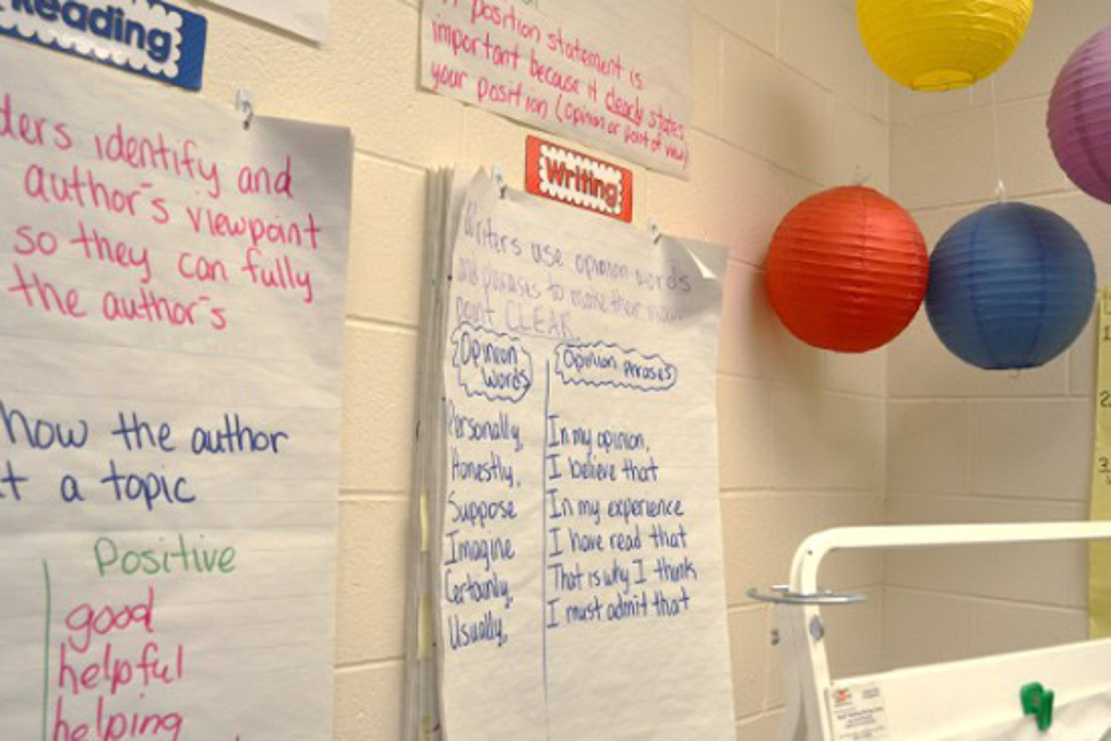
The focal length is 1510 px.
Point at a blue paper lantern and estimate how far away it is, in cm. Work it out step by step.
Position in the image: (1011, 287)
Edges: (938, 336), (1081, 237)
Apparent size = sqrt((1081 - 938)**2 + (336 - 237)**2) = 174 px
Physical size ~ 25.0 cm
Depth = focal length * physical size / apparent size = 1510 * 25.0 / 174 = 217.0 cm
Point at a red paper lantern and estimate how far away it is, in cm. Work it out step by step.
Position in the image: (847, 269)
Edges: (823, 348), (869, 188)
Apparent size = sqrt((869 - 823)**2 + (348 - 188)**2) = 166 px
Physical size ~ 24.0 cm
Depth = focal length * physical size / apparent size = 1510 * 24.0 / 166 = 218.3 cm
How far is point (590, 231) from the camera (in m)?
2.012
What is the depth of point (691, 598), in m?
2.102
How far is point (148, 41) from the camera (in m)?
1.637
